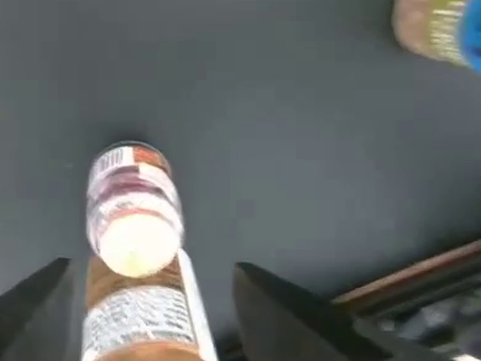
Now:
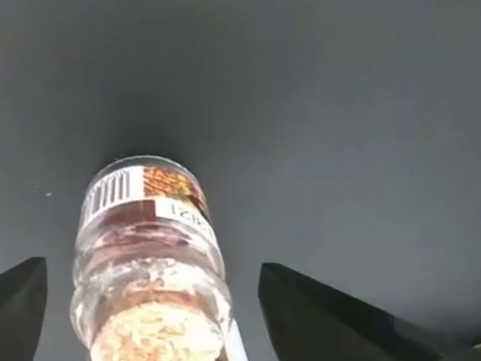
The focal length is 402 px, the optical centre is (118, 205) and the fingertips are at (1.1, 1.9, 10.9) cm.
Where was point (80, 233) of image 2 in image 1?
[90, 187]
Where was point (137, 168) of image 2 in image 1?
[128, 148]
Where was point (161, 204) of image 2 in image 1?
[143, 167]
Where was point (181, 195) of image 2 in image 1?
[155, 165]
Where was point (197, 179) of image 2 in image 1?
[165, 158]
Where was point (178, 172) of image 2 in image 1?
[153, 152]
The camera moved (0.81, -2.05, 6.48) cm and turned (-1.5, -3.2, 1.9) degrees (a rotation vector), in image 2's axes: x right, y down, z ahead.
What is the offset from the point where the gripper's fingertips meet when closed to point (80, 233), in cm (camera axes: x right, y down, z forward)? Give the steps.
Same point in image 1: (90, 187)
Lens distortion: small
Corrected for the turn = (90, 187) rotated by (1.5, 3.2, -1.9) degrees = (112, 177)
Parallax in y = 177 - 233 = -56 px
Pixels from centre = 177 - 205 = -28 px
Depth = (focal length × move down - pixels from centre × move ahead) / parallax = (402 × (-2.05) - (-28) × 6.48) / (-56) = (-824.1 - (-181.44)) / (-56) = -642.66 / (-56) = 11.5 cm
Right of the camera = (x - centre x) × depth / focal length = (80 - 118) × 11.5 / 402 = -1.1 cm
Down from the camera = (y - centre y) × depth / focal length = (233 - 205) × 11.5 / 402 = 0.8 cm
From the fingertips = (right, down, depth) - fingertips = (-1.1, 0.8, 11.5) - (1.1, 1.9, 10.9) = (-2.2, -1.1, 0.6) cm
Between the fingers? maybe
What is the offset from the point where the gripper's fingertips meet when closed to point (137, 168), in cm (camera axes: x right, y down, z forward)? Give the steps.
Same point in image 1: (128, 148)
Lens distortion: small
Corrected for the turn = (128, 148) rotated by (1.5, 3.2, -1.9) degrees = (149, 136)
Parallax in y = 136 - 168 = -32 px
Pixels from centre = 136 - 205 = -69 px
Depth = (focal length × move down - pixels from centre × move ahead) / parallax = (402 × (-2.05) - (-69) × 6.48) / (-32) = (-824.1 - (-447.12)) / (-32) = -376.98 / (-32) = 11.8 cm
Right of the camera = (x - centre x) × depth / focal length = (137 - 118) × 11.8 / 402 = 0.6 cm
Down from the camera = (y - centre y) × depth / focal length = (168 - 205) × 11.8 / 402 = -1.1 cm
From the fingertips = (right, down, depth) - fingertips = (0.6, -1.1, 11.8) - (1.1, 1.9, 10.9) = (-0.5, -3.0, 0.9) cm
Between the fingers? no
